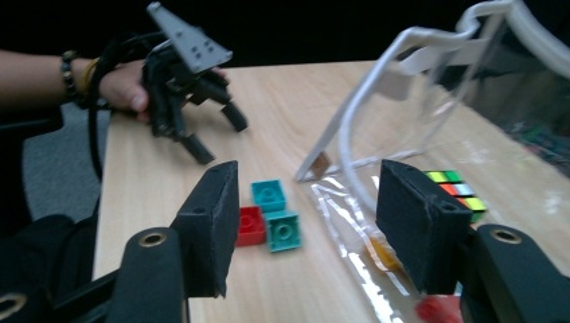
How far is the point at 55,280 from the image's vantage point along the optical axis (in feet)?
0.956

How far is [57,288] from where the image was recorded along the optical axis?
0.287 metres

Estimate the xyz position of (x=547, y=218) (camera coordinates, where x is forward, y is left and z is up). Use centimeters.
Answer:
(35.6, -32.2, -7.0)

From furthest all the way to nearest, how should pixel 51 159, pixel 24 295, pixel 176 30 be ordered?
pixel 51 159 > pixel 176 30 > pixel 24 295

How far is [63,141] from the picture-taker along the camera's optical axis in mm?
1238

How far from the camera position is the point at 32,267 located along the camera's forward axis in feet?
0.977

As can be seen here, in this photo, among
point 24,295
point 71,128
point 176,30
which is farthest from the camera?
point 71,128

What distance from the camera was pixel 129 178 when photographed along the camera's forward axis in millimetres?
327

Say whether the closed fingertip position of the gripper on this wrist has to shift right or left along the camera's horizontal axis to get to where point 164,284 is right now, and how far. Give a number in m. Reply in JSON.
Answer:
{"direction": "left", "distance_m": 0.030}

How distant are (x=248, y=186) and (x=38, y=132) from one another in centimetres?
30.0

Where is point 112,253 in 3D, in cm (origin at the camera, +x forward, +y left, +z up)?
(26.2, 15.5, -8.3)

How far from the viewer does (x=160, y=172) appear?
0.338m

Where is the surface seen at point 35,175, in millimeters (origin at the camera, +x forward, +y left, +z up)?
(1097, 940, -54)

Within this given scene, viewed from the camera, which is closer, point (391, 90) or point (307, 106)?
point (391, 90)

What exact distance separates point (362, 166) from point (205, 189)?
12.83 inches

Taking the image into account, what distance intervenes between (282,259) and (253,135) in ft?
0.628

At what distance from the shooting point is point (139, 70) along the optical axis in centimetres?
34.3

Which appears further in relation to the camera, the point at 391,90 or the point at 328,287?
the point at 328,287

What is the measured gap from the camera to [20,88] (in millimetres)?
361

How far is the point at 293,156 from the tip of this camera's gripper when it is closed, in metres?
0.276

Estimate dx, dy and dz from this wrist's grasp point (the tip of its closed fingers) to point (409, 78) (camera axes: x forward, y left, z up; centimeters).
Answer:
(10.4, -8.4, 6.8)

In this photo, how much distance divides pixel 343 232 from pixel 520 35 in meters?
0.231

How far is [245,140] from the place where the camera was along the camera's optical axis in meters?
0.402

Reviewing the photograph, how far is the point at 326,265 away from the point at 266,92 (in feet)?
1.040

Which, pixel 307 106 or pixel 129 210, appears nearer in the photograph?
pixel 129 210

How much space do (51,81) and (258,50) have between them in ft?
2.894

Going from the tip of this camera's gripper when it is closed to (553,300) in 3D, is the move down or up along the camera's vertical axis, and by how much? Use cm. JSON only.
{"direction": "down", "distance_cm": 1.6}
